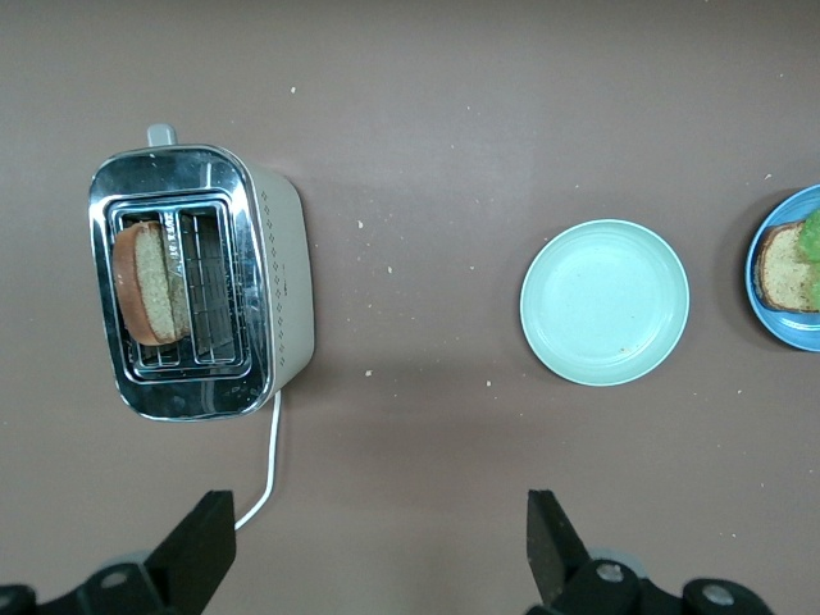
Relative to where the hand is now, is the toaster at pixel <228, 214> left or right?
Options: right | left
left
Find the depth of the bread slice at pixel <149, 288>.
Options: 940 millimetres | 404 millimetres | 616 millimetres | 265 millimetres
404 millimetres
Left or right of the claw is the bread slice at pixel <149, 288>?
Options: left | right
left
How far ahead of the fingertips, along the approach axis, is the toaster at pixel <228, 214>?
Options: 276 millimetres | 1516 millimetres | 487 millimetres | 859 millimetres
276 millimetres
